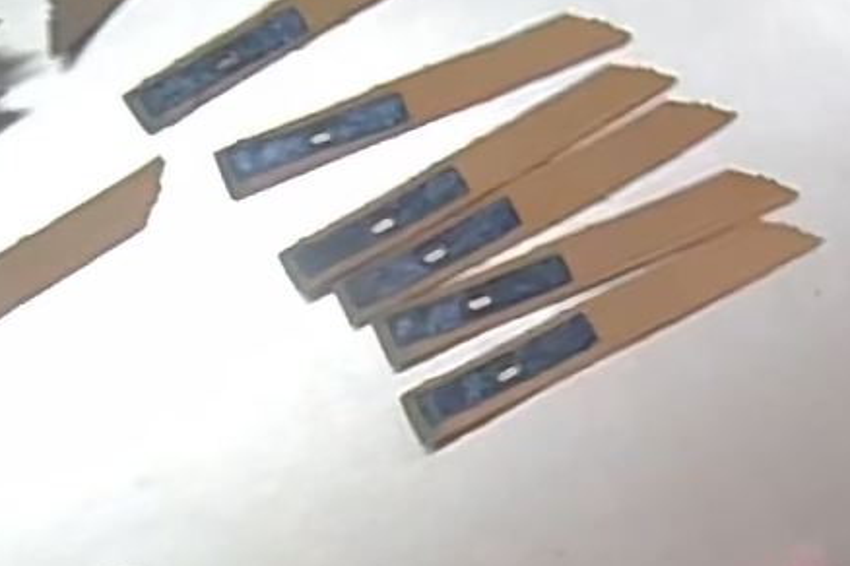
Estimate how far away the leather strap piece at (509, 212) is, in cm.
35.9
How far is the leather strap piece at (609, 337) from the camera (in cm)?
34.9
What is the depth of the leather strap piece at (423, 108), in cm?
37.0
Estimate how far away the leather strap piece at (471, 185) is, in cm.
36.2
